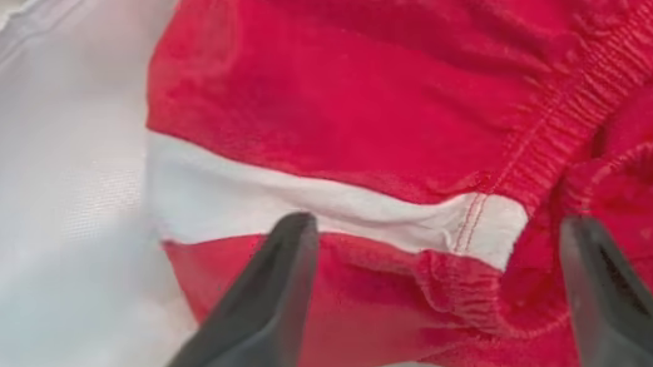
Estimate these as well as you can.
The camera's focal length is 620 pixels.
The surface at (366, 234) closer than the surface at (623, 90)? Answer yes or no.

no

What distance is the surface at (1, 6) from the camera at? Answer in inches. Just the number.

7.9

Give the depth of the surface at (296, 134) relative to the camera. Answer in inches. Just the number.

7.9

Depth reading at the surface at (444, 150)? Answer in inches. Just the number.

7.6

Find the depth of the surface at (397, 13). Answer in inches. Just the number.

7.0

Can you tell how far the surface at (527, 117) is from the camera? Answer in inches. Just the number.

7.2

